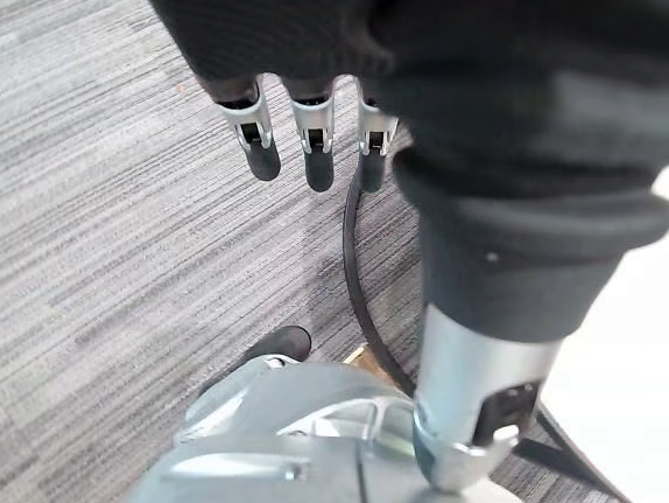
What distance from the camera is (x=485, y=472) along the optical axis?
3.28 inches

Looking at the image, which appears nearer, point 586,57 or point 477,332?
point 586,57

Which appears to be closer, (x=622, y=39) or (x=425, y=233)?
(x=622, y=39)

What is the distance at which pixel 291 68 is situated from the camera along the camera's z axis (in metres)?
0.064

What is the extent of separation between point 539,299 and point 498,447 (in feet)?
0.158

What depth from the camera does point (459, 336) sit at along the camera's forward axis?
6.3 centimetres

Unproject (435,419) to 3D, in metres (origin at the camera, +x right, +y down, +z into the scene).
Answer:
(0.023, 0.039, 0.079)

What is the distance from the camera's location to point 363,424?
0.120 meters

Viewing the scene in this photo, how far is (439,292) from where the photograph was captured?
6.1 cm

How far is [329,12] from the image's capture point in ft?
0.155

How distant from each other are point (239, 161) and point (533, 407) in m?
0.596

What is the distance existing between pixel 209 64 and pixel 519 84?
0.056 m

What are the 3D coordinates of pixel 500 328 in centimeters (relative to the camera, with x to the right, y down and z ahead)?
(2.9, 1.3, 5.8)

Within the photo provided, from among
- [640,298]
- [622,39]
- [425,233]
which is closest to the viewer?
[622,39]

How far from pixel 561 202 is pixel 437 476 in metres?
0.075

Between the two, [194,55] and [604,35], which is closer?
[604,35]

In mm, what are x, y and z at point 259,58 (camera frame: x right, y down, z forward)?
(-13, -33, 64)

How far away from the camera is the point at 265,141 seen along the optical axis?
0.162m

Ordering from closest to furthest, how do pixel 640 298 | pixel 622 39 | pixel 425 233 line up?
pixel 622 39 < pixel 425 233 < pixel 640 298

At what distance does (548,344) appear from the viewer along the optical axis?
5.9 cm

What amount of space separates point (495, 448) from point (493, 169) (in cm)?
6.9

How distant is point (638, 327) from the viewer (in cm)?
9.5
